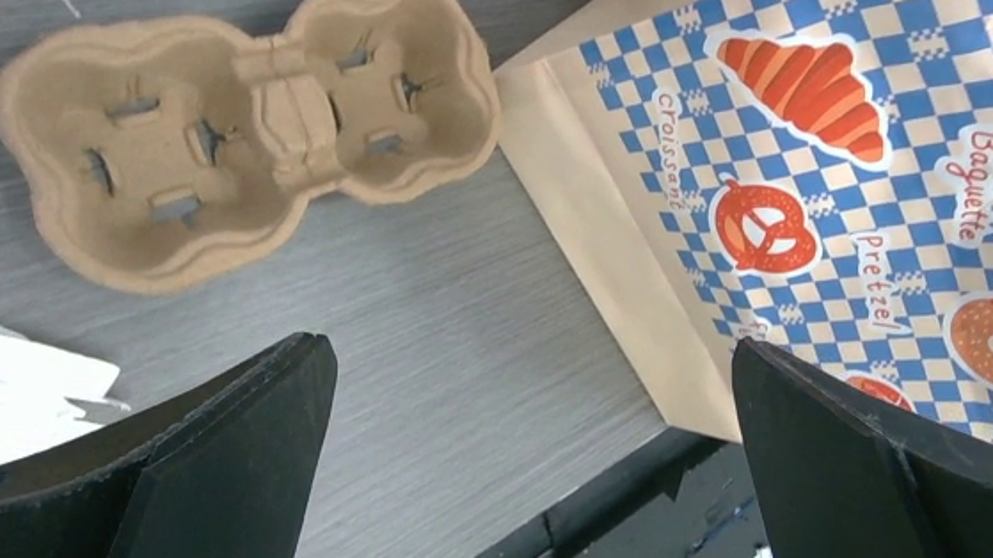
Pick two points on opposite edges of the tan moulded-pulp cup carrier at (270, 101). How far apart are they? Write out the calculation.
Actual size ≈ 20.8 cm
Edges: (32, 196), (468, 23)
Apparent size = √((468 - 32)² + (196 - 23)²) = 469 px
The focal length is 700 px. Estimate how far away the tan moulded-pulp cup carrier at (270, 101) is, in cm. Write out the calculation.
Distance = focal length × actual size / apparent size = 700 × 20.8 / 469 = 31.0 cm
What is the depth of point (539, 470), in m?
0.44
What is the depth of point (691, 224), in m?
0.35
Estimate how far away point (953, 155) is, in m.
0.24
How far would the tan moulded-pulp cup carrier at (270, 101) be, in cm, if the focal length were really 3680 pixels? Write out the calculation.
Distance = focal length × actual size / apparent size = 3680 × 20.8 / 469 = 163.2 cm
